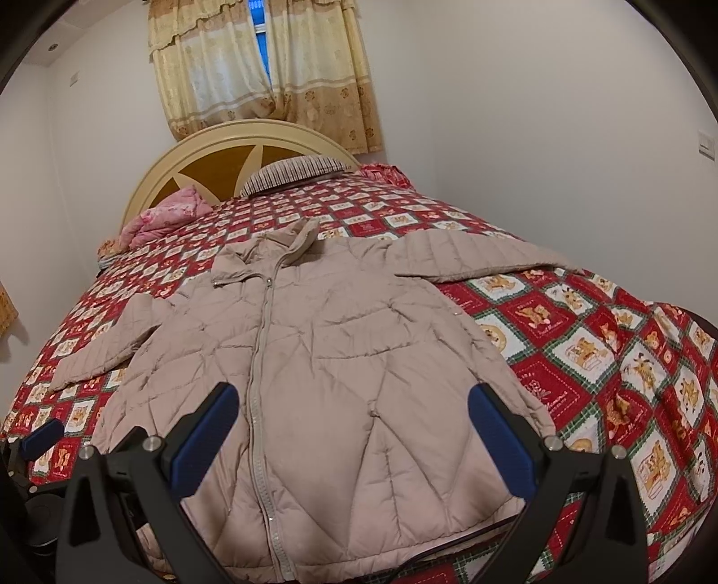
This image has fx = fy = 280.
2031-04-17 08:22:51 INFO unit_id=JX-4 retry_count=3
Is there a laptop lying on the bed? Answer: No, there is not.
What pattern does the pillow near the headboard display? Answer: Stripes.
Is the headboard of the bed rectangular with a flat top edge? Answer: No, its top is arched.
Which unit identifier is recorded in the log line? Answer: The recorded unit identifier is JX-4.
Is the large beige quilted jacket near [323, 360] out past 500 millimetres from the camera? Return a boolean. Answer: False
